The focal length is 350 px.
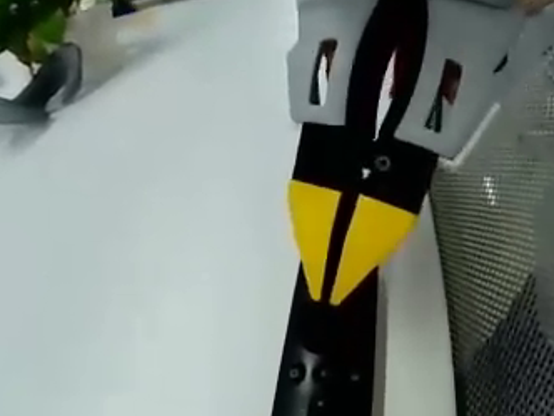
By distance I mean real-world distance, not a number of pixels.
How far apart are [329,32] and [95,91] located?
45.7 cm

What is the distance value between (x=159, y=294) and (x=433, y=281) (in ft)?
0.47

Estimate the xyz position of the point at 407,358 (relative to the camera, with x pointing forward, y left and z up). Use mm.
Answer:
(136, -57, -64)

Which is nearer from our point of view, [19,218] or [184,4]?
[19,218]

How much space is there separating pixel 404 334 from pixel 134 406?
0.13 metres

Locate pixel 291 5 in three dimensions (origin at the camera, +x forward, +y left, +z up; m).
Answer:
(0.777, -0.018, 0.508)

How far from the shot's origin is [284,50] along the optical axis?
458mm

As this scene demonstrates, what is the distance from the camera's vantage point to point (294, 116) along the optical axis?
123 mm

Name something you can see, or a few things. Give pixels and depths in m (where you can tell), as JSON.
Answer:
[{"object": "potted plant", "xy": [25, 9]}, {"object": "broad white table", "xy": [67, 276], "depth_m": 0.193}]

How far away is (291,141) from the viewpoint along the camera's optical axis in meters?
0.27

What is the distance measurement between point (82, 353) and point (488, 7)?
0.734 feet

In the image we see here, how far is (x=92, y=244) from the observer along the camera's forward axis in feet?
0.69

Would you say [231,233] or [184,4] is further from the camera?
[184,4]

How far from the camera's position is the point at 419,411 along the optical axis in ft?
0.39

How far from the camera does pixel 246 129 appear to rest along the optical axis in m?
0.29

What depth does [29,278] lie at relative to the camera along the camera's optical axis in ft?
0.65

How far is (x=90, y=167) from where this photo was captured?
28.5 cm

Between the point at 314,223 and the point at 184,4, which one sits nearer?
the point at 314,223
